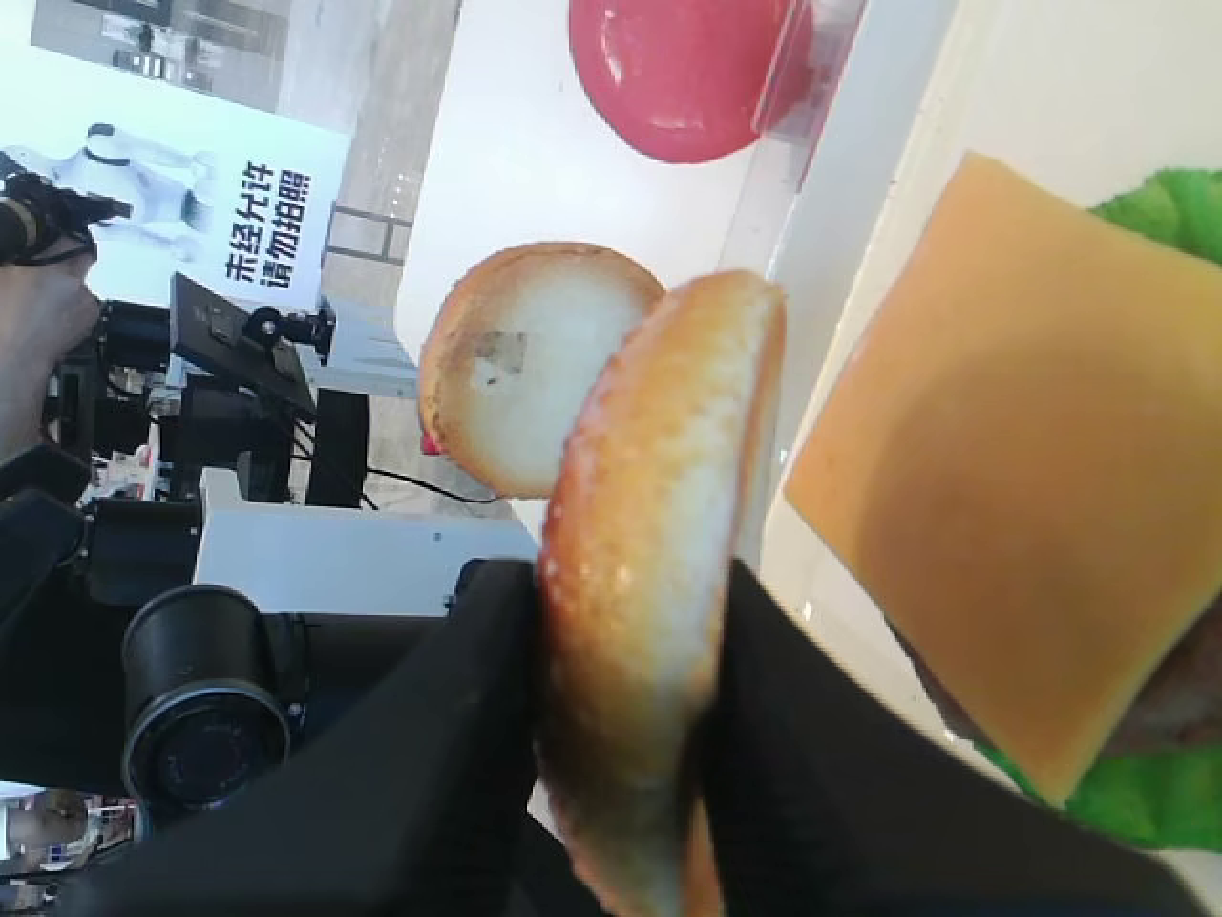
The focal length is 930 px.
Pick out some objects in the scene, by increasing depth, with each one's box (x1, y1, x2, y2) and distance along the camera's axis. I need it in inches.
brown burger patty: [901, 596, 1222, 757], 5.6 in
green lettuce leaf: [980, 170, 1222, 852], 6.3 in
orange cheese slice: [785, 155, 1222, 804], 6.4 in
red round object: [569, 0, 789, 162], 11.2 in
white sign: [0, 48, 348, 309], 99.9 in

